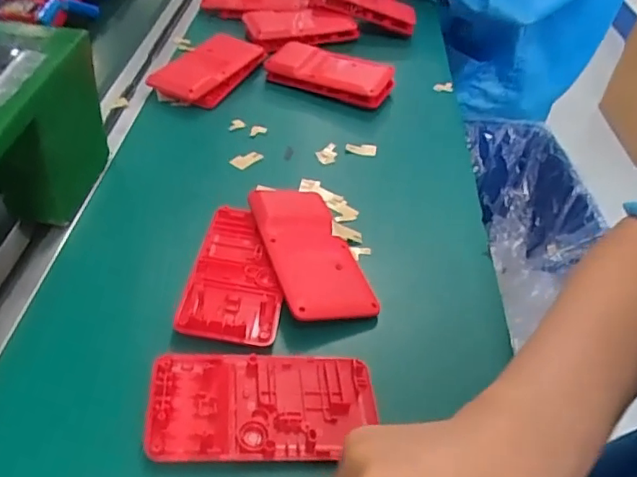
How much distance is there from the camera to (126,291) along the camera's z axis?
55.0cm

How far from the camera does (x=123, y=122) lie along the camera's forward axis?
49.4 centimetres

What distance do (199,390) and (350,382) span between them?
8.6 centimetres

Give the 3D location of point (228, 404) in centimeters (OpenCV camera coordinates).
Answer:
(-4.9, 9.0, 29.5)

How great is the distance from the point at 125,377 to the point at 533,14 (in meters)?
0.693

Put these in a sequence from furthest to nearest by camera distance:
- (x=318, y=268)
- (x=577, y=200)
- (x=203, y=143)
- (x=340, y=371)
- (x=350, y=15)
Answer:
(x=577, y=200)
(x=350, y=15)
(x=203, y=143)
(x=318, y=268)
(x=340, y=371)

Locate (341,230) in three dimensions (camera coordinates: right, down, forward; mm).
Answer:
(16, -5, 405)

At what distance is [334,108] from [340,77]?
0.031m

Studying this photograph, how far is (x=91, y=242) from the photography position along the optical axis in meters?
0.531

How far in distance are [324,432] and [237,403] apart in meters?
0.049

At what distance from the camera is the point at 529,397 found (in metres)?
0.247

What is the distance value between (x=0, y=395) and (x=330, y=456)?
1.296 feet

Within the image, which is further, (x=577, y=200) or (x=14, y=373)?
(x=577, y=200)

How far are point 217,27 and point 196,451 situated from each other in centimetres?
53.0

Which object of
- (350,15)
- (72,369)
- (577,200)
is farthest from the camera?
(577,200)

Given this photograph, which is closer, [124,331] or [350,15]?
[124,331]

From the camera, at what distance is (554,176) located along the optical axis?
2.580ft

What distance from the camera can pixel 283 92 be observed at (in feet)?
1.832

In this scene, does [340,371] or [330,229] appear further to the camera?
[330,229]

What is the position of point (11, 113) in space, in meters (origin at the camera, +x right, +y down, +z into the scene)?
(-0.170, -0.069, 0.297)

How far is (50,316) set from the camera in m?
0.536

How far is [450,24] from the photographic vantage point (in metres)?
0.864

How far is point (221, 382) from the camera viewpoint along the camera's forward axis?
0.993 feet
